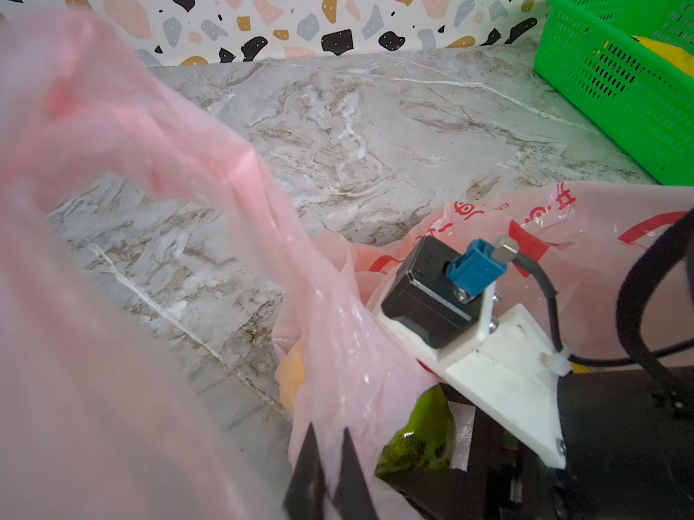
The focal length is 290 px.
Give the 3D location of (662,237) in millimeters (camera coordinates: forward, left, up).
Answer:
(76, -78, 5)

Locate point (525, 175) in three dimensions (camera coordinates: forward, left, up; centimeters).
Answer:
(38.3, -22.4, 9.9)

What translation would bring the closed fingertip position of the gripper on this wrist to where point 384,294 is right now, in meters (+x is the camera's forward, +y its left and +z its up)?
(0.039, -0.021, 0.039)

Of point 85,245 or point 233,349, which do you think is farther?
point 85,245

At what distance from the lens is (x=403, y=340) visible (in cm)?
12.0

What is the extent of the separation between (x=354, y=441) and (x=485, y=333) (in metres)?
0.06

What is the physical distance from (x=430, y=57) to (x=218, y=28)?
0.35 meters

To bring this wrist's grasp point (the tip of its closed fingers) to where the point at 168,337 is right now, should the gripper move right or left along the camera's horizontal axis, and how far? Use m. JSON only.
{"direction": "left", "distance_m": 0.155}

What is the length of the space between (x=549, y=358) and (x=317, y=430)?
0.365ft

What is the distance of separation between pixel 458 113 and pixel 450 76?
0.09 m

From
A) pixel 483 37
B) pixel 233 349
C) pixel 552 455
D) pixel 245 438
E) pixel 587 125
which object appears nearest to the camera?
pixel 552 455

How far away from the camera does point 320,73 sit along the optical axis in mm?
469

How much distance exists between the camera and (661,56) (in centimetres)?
33.6

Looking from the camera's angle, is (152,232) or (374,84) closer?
(152,232)

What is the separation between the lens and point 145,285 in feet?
0.89

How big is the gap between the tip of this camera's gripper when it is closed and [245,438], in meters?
0.16

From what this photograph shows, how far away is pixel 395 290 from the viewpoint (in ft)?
0.40

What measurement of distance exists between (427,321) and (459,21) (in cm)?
61.7

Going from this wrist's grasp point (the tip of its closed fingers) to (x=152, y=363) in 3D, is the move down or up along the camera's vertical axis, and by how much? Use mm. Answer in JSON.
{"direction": "down", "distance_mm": 29}

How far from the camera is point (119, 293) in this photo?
0.27m

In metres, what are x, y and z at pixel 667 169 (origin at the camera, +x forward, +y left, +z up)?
(0.365, -0.375, 0.100)

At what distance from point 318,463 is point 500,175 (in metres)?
0.40

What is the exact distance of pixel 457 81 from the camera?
0.48 m

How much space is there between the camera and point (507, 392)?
11.8 cm

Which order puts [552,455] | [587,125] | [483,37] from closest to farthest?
[552,455], [587,125], [483,37]

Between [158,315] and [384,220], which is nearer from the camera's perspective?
[158,315]

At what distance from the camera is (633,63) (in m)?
0.36
